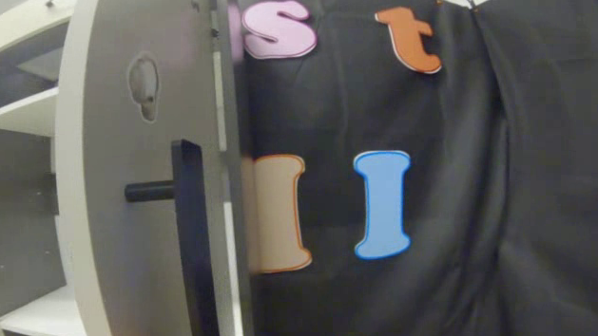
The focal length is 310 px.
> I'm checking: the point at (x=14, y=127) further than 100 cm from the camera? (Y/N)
N
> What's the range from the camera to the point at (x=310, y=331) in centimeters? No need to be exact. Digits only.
70
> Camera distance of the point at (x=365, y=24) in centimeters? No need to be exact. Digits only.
76
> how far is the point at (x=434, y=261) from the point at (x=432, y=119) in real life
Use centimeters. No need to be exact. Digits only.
42
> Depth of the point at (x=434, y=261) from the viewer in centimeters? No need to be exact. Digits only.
72
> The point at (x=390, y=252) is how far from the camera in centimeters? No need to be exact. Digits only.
72
